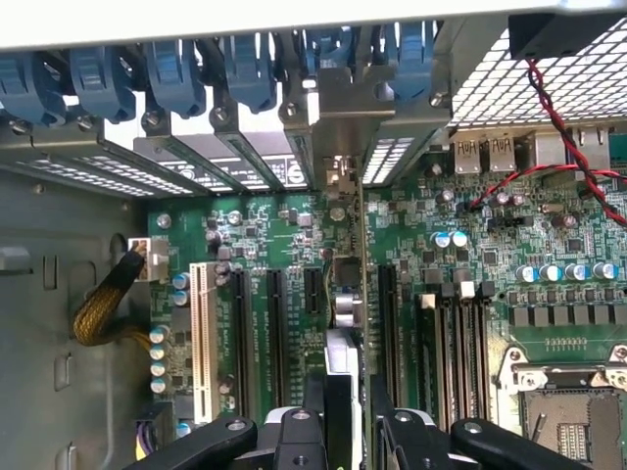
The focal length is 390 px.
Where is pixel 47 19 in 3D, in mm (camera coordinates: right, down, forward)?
(-49, -41, 70)

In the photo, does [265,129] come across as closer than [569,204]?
Yes

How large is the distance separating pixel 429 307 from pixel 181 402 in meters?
0.146

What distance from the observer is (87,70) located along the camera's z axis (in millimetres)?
97

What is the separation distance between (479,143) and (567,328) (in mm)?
112

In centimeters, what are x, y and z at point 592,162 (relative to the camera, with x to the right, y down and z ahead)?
(13.4, -3.7, 18.2)

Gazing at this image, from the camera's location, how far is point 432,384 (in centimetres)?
20.8

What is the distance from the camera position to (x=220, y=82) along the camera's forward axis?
109 millimetres

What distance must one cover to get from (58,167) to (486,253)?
8.09 inches

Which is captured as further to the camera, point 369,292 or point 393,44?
point 369,292

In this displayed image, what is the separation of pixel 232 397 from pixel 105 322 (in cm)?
8.9

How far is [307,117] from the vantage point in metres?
0.110

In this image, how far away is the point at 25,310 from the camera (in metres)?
0.145

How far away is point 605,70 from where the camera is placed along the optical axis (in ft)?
0.412

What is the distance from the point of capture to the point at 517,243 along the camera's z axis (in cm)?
21.2

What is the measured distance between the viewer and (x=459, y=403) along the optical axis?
208 millimetres

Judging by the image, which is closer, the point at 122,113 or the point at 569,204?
the point at 122,113
